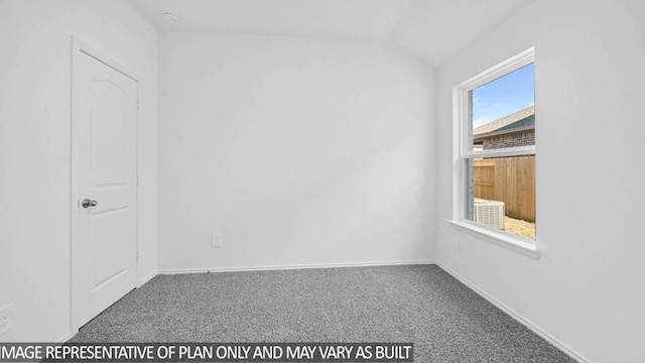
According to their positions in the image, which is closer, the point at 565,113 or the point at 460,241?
the point at 565,113

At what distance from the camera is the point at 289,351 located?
1.75 meters

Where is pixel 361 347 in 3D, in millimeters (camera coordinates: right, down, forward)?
(237, 1011, 1793)

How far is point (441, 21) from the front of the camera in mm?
2605

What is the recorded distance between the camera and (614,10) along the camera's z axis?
4.93ft

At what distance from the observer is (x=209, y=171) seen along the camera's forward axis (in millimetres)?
3119

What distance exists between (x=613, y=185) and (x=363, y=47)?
2565mm

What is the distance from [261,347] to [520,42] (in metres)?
2.70

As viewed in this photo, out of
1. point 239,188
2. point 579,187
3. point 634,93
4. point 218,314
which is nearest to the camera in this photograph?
point 634,93

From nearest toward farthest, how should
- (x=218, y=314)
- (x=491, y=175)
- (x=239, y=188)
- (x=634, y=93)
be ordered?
(x=634, y=93) → (x=218, y=314) → (x=491, y=175) → (x=239, y=188)

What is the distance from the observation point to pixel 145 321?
209 centimetres

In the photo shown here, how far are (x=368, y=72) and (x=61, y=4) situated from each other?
2.60 meters

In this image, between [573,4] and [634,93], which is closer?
[634,93]

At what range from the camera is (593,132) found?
161 centimetres

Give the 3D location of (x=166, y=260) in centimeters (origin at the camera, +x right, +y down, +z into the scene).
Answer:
(-164, 83, 309)

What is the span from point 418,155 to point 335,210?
45.1 inches

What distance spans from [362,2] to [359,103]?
38.9 inches

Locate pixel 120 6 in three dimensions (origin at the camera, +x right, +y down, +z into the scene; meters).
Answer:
(-1.67, -1.44, 2.43)

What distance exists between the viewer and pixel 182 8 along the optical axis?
8.79 ft

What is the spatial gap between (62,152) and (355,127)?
8.21ft

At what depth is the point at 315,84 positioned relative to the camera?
3.24 metres

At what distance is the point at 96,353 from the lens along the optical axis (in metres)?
1.74

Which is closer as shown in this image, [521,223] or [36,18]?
[36,18]
